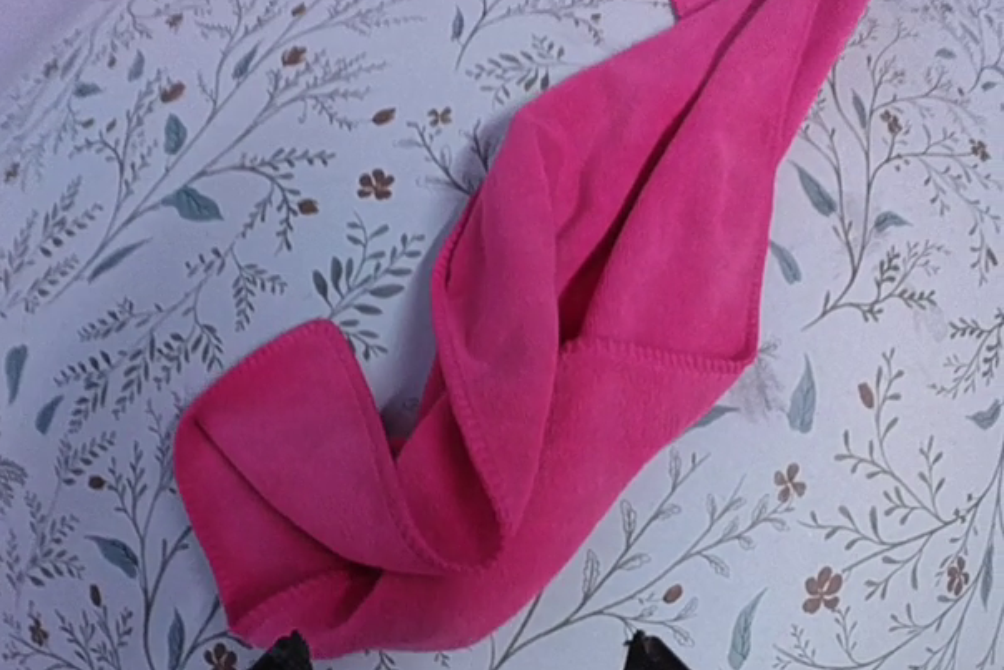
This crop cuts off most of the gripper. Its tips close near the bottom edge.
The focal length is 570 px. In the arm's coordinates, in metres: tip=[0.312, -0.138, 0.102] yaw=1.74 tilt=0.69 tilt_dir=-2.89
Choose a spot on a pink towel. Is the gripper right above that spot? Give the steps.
Pink towel: at (595, 283)
Going straight down, the gripper lands at: (486, 602)
Error right in the image ≈ 0.041 m
Error up in the image ≈ 0.112 m
Image right, in the arm's axes = (cos(yaw), sin(yaw)) = (cos(1.74), sin(1.74)) = (-0.168, 0.986)
Image up, in the arm's axes = (-sin(yaw), cos(yaw)) = (-0.986, -0.168)
Move = error right * image right + error up * image up = 0.041 * (-0.168, 0.986) + 0.112 * (-0.986, -0.168) = (-0.117, 0.022) m
Target = tip + move = (0.312, -0.138) + (-0.117, 0.022) = (0.195, -0.116) m
Distance to move = sqrt((-0.117)^2 + 0.022^2) = 0.119 m
Lined up (within 0.02 m)? 0.119 >= 0.02, so no
